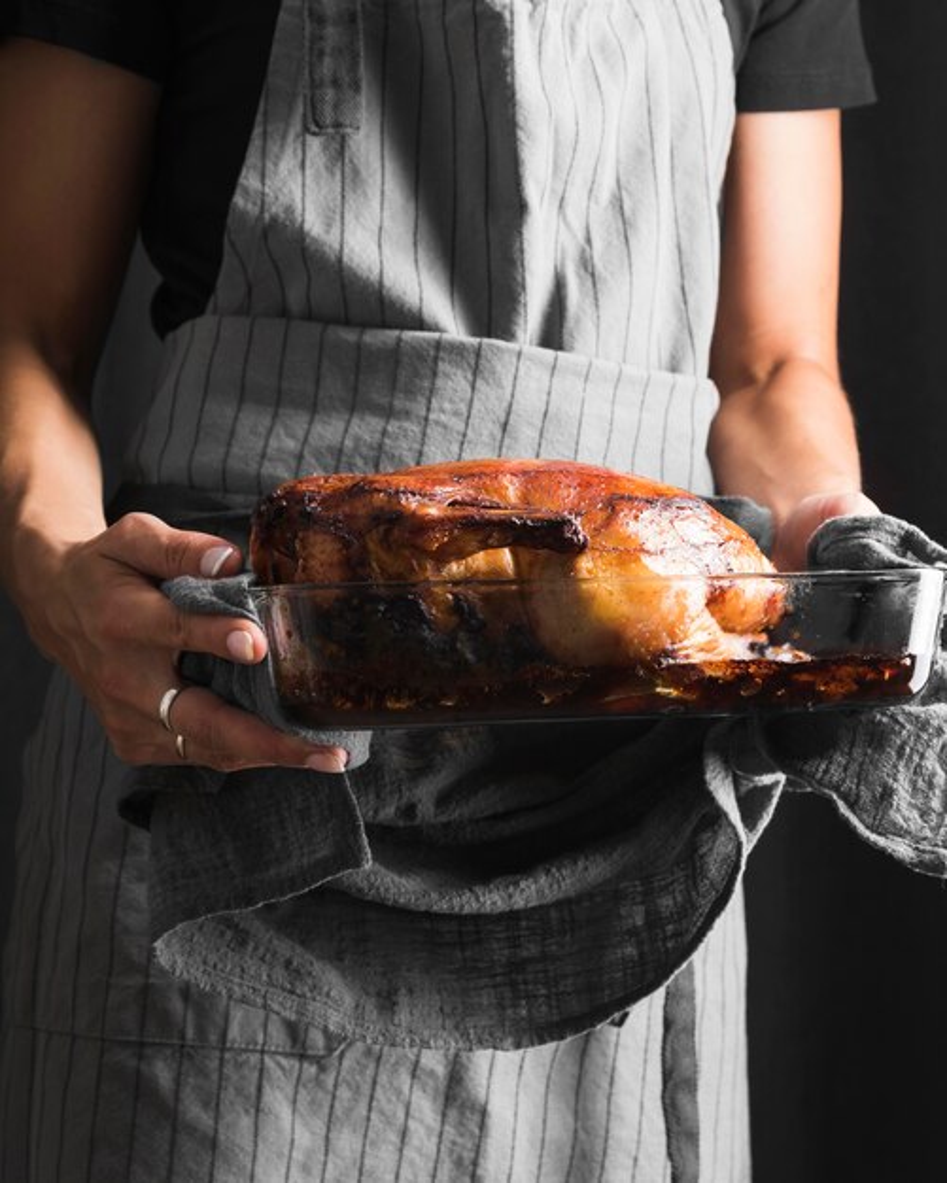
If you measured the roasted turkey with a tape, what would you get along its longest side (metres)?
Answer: 0.235 m
